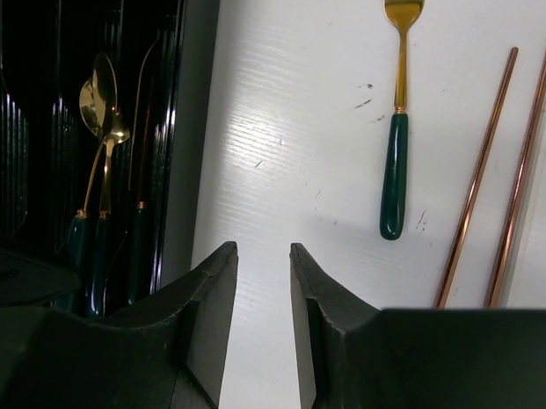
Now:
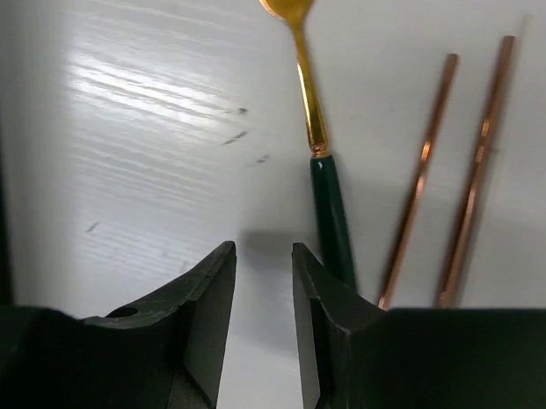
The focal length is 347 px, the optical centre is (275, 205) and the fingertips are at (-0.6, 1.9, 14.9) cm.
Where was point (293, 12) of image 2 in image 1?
[402, 21]
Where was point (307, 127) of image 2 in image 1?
[395, 94]
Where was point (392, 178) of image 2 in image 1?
[456, 133]
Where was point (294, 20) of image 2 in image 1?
[402, 26]
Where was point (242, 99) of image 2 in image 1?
[370, 78]
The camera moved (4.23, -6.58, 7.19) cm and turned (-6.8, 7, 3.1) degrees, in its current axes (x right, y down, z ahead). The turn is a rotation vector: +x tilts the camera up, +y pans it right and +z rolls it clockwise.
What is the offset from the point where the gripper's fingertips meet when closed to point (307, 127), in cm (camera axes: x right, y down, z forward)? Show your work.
Match in image 1: (395, 94)
Lens distortion: small
With the camera's turn undone = (395, 94) rotated by (6.8, -7, -3.1) degrees = (346, 46)
Disparity in y = 46 - 127 = -81 px
Pixels from centre = 46 - 205 = -159 px
Depth = (focal length * move down - pixels from centre * move ahead) / disparity = (347 * (-6.58) - (-159) * 7.19) / (-81) = (-2283.26 - (-1143.21)) / (-81) = -1140.05 / (-81) = 14.1 cm
Right of the camera = (x - centre x) * depth / focal length = (307 - 275) * 14.1 / 347 = 1.3 cm
Down from the camera = (y - centre y) * depth / focal length = (127 - 205) * 14.1 / 347 = -3.2 cm
Offset = (right, down, depth) - fingertips = (1.3, -3.2, 14.1) - (-0.6, 1.9, 14.9) = (1.9, -5.1, -0.8) cm
Would the fingertips close on that exact spot? no
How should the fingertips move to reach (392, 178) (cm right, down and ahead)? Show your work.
Match in image 1: (456, 133)
Lens distortion: small
With the camera's turn undone = (456, 133) rotated by (6.8, -7, -3.1) degrees = (405, 85)
Disparity in y = 85 - 178 = -93 px
Pixels from centre = 85 - 205 = -120 px
Depth = (focal length * move down - pixels from centre * move ahead) / disparity = (347 * (-6.58) - (-120) * 7.19) / (-93) = (-2283.26 - (-862.8)) / (-93) = -1420.46 / (-93) = 15.3 cm
Right of the camera = (x - centre x) * depth / focal length = (392 - 275) * 15.3 / 347 = 5.2 cm
Down from the camera = (y - centre y) * depth / focal length = (178 - 205) * 15.3 / 347 = -1.2 cm
Offset = (right, down, depth) - fingertips = (5.2, -1.2, 15.3) - (-0.6, 1.9, 14.9) = (5.8, -3.1, 0.4) cm
Would the fingertips close on that exact spot? no
